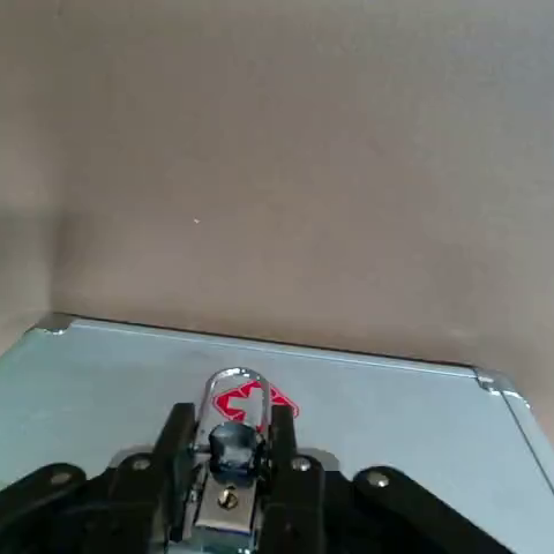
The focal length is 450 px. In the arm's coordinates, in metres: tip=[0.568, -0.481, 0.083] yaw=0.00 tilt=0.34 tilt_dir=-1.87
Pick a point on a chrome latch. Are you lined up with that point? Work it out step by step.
Chrome latch: pixel (227, 499)
Where the gripper would land: (234, 428)
Error right in the image ≈ 0.004 m
Error up in the image ≈ 0.004 m
Image right, in the arm's axes = (cos(yaw), sin(yaw)) = (cos(0.00), sin(0.00)) = (1.000, 0.000)
Image up, in the arm's axes = (-sin(yaw), cos(yaw)) = (0.000, 1.000)
Move = error right * image right + error up * image up = 0.004 * (1.000, 0.000) + 0.004 * (0.000, 1.000) = (0.004, 0.004) m
Target = tip + move = (0.568, -0.481) + (0.004, 0.004) = (0.572, -0.477) m
Distance to move = sqrt(0.004^2 + 0.004^2) = 0.006 m
Lined up (within 0.02 m)? 0.006 < 0.02, so yes
